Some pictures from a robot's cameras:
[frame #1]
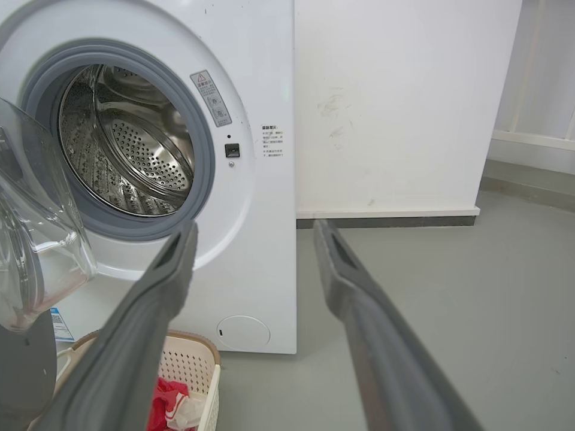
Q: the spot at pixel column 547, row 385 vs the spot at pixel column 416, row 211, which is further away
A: the spot at pixel column 416, row 211
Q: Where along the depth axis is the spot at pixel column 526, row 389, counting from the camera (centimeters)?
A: 62.3cm
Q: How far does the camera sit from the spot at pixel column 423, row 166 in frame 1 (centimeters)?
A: 108.5cm
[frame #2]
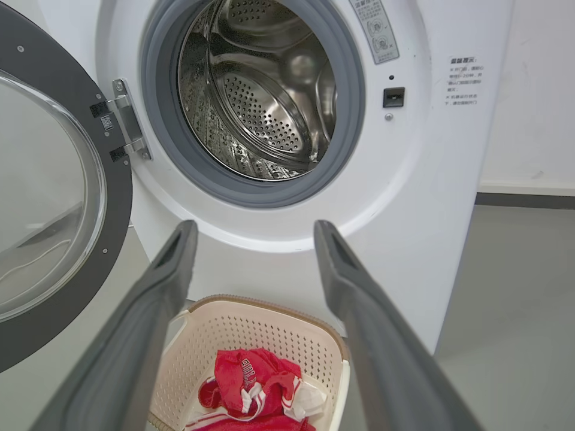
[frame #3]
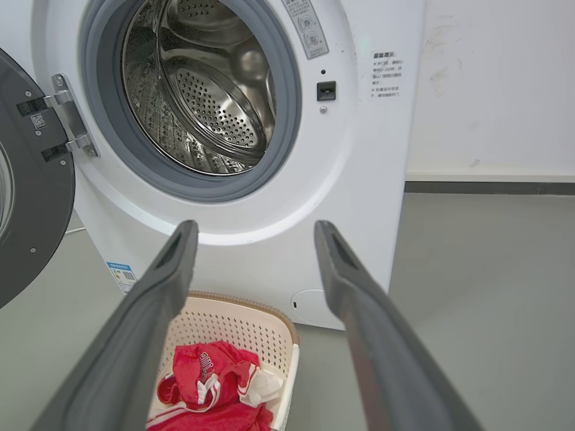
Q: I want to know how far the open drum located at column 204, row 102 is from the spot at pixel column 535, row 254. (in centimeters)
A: 92.3cm
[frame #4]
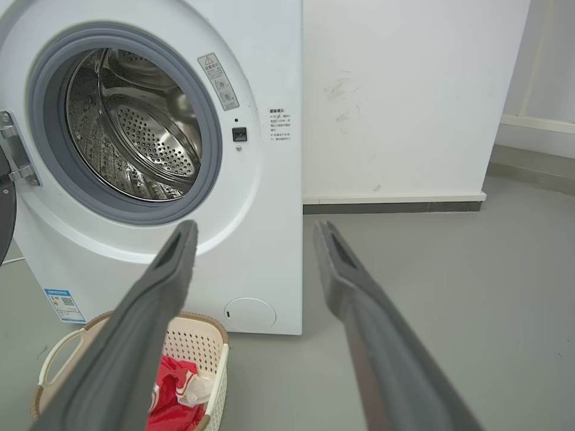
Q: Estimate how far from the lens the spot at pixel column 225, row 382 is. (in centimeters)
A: 49.7cm
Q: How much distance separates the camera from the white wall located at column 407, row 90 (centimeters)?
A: 98.0cm
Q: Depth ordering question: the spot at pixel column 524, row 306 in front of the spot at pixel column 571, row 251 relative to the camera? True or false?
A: true
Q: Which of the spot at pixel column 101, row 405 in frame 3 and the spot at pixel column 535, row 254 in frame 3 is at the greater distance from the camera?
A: the spot at pixel column 535, row 254 in frame 3
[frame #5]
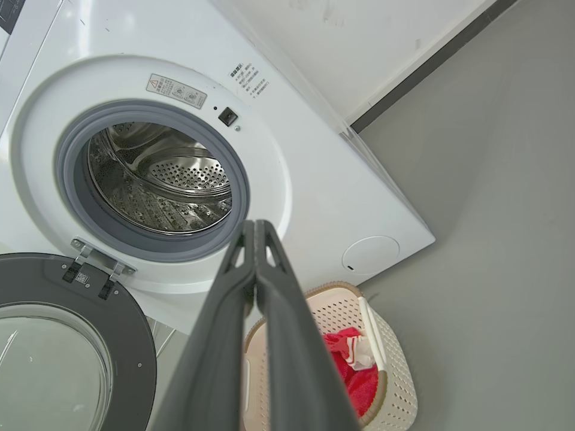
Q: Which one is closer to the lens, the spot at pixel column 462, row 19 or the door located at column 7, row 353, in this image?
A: the door located at column 7, row 353
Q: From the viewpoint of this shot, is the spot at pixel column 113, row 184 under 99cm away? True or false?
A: true
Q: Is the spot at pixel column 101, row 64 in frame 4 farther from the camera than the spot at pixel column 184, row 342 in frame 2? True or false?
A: true
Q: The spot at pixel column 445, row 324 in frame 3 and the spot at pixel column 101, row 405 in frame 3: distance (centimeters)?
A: 71.7cm
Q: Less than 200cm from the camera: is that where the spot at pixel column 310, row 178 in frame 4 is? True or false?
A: true
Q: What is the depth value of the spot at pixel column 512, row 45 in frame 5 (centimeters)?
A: 81.4cm
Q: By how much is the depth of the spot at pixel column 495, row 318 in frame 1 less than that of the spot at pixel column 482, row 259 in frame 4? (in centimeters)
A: 15.8cm
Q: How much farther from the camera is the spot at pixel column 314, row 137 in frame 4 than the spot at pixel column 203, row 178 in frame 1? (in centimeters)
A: 56.7cm
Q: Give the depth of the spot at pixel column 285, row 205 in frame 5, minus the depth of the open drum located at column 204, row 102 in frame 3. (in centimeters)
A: -24.0cm
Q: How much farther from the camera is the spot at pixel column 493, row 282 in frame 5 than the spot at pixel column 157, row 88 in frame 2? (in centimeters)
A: 9.2cm
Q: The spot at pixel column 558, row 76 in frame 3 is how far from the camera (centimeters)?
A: 80.6cm
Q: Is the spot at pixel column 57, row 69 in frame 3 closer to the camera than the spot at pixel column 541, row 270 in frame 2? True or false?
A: true
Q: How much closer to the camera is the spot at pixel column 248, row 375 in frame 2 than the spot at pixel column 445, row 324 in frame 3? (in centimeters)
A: 11.8cm
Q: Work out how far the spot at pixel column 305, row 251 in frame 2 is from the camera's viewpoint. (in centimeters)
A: 50.8cm
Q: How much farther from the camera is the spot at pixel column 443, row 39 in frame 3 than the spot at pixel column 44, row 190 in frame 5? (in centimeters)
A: 31.9cm
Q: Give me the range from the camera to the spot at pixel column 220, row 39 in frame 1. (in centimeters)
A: 37.5cm
